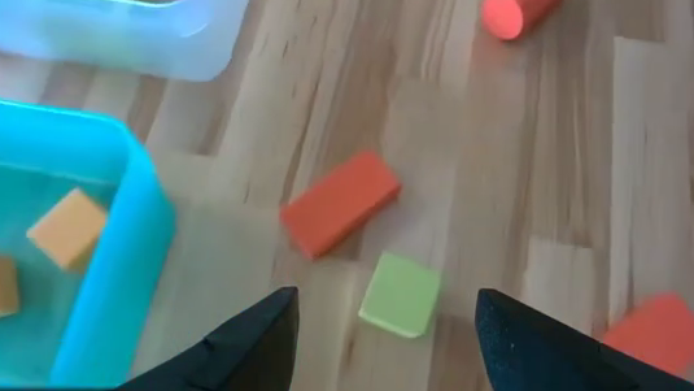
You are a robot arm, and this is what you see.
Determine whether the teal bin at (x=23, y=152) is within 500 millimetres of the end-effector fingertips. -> Yes.
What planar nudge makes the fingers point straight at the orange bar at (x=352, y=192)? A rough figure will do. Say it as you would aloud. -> Thirteen millimetres left / two millimetres up.
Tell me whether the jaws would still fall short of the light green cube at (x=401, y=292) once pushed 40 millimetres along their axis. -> Yes.
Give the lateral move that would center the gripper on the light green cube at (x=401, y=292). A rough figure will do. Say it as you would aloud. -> Ten millimetres right.
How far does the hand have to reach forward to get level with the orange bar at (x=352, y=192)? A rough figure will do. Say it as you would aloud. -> One hundred sixteen millimetres.
